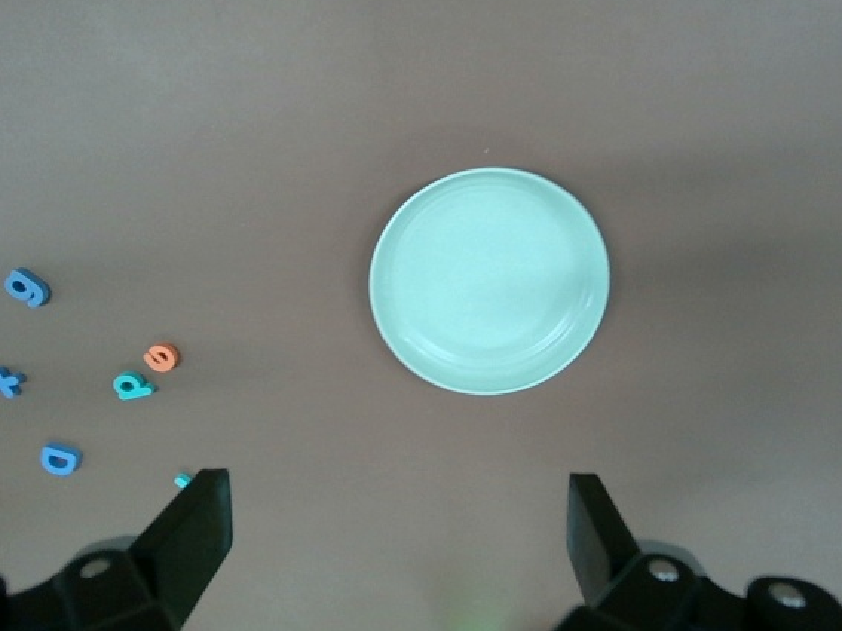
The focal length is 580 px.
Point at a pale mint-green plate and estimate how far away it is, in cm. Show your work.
Position in the image: (490, 281)
Edge pixels: (370, 281), (608, 281)
Size in the image = 608 − 370 = 238 px
Real size ≈ 19.6 cm
Depth = focal length × real size ÷ size in the image = 580 × 19.6 ÷ 238 = 47.8 cm
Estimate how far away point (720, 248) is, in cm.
49.0
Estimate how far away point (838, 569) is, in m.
0.604
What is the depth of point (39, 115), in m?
0.454
